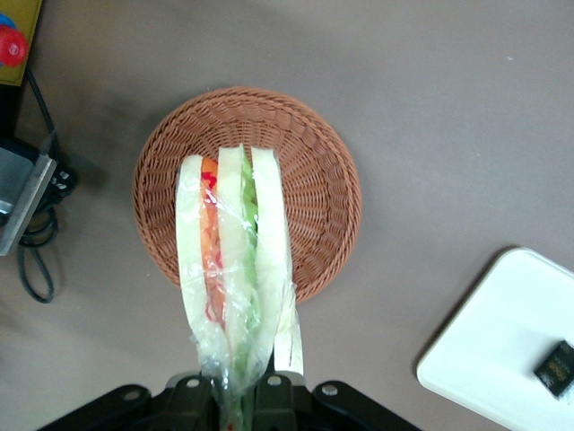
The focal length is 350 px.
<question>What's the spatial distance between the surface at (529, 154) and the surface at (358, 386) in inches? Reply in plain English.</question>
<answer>17.1 inches or so.</answer>
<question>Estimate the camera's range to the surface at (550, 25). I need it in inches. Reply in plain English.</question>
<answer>Estimated at 16.6 inches.</answer>
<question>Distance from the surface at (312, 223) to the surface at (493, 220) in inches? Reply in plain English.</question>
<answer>About 10.1 inches, straight-line.</answer>
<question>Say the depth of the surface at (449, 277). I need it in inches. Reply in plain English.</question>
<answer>Close to 20.3 inches.</answer>
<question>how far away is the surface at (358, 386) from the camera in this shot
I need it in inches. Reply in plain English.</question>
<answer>The camera is 22.7 inches from the surface at (358, 386).</answer>
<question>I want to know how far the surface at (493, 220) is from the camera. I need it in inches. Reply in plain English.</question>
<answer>I'd say 19.3 inches.</answer>
